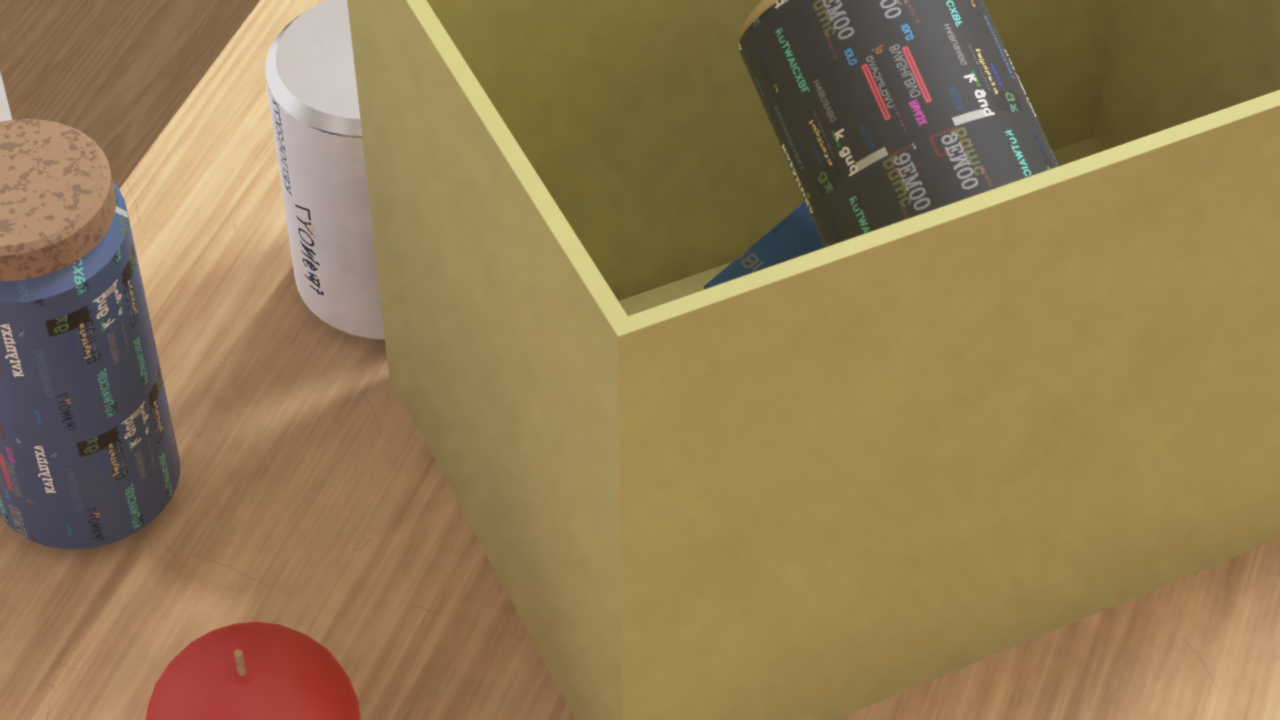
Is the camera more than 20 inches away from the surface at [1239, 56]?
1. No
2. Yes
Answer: 2
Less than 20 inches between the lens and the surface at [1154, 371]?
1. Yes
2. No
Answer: 2
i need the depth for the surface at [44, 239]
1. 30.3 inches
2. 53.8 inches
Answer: 1
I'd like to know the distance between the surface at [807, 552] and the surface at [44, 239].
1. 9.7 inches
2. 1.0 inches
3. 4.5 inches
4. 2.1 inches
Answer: 1
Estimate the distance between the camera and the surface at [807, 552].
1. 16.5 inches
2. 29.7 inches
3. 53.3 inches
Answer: 2
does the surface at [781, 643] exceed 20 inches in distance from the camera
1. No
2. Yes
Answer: 2
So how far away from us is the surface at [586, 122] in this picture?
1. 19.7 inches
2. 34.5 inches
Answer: 2
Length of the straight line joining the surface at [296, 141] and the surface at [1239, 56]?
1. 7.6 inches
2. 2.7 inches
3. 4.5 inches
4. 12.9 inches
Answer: 4
